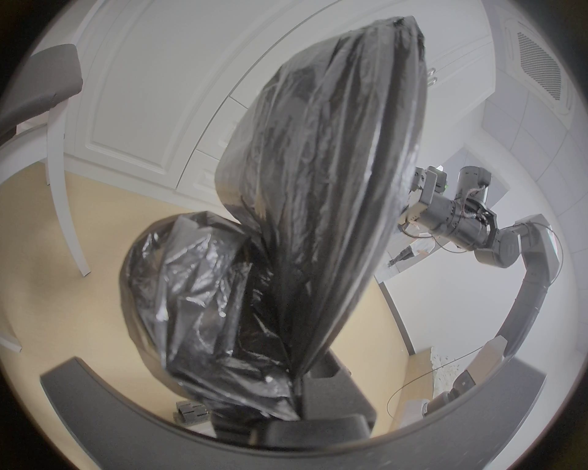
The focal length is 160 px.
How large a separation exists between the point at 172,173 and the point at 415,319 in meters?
2.579

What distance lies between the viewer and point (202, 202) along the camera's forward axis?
1.892 feet

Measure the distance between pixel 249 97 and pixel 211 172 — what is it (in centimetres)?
27.2

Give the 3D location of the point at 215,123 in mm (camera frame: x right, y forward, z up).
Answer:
(-216, 359, 313)

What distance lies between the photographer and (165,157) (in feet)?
1.228

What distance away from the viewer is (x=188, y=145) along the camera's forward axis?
377 mm

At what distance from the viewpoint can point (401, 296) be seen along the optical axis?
1.771m

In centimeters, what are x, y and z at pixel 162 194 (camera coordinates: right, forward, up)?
(-47.9, 47.2, 15.2)

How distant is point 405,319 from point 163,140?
8.603 ft

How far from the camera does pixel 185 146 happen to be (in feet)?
1.236

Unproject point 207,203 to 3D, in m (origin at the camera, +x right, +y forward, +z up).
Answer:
(-0.345, 0.589, 0.129)

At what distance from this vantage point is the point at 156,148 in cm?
33.9

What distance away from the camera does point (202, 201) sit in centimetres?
57.2

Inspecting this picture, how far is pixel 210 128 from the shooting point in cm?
36.6

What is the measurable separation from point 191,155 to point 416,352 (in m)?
2.759

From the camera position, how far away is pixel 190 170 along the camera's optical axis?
445mm
